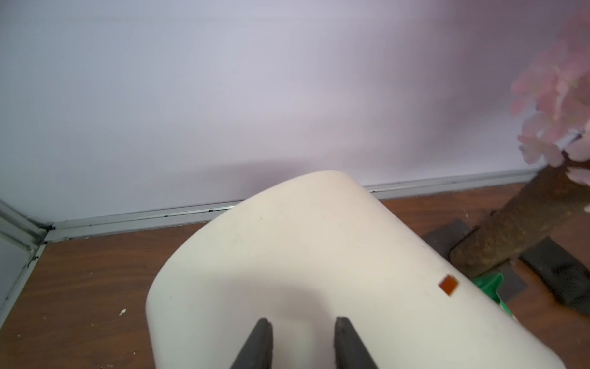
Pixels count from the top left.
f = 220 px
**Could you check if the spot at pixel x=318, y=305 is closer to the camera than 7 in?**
Yes.

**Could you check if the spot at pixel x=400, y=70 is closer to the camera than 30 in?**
Yes.

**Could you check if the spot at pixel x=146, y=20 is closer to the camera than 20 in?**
Yes.

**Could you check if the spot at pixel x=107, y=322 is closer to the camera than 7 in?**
No.

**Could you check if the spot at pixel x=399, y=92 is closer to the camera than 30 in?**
Yes.

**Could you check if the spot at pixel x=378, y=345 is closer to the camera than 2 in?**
No.

